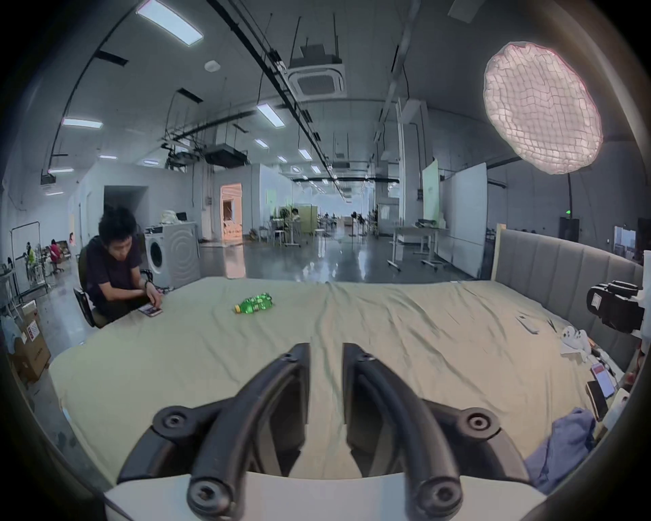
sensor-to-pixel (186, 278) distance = 7.2 feet
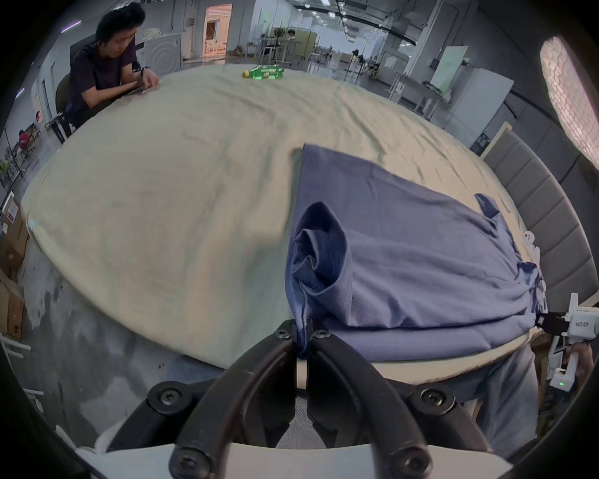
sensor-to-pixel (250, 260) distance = 0.5 feet
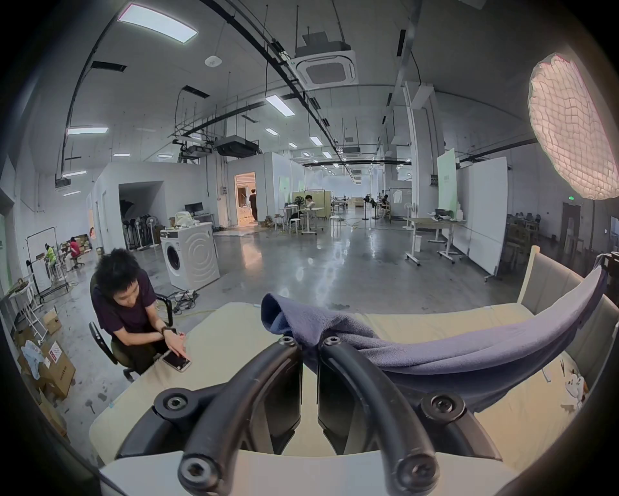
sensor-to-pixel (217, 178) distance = 21.0 feet
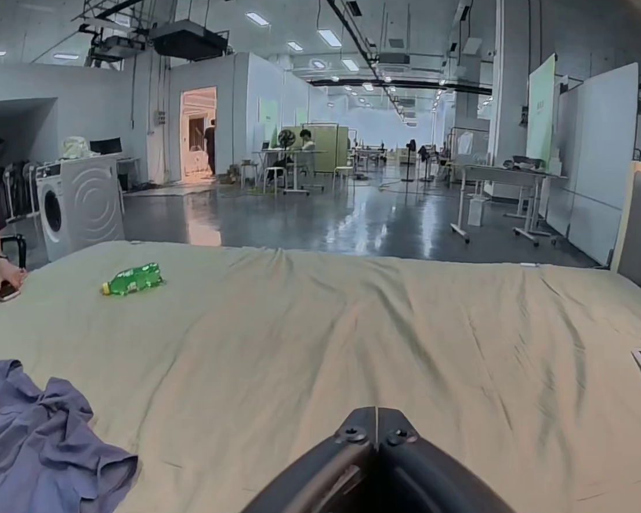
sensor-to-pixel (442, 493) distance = 0.2 feet
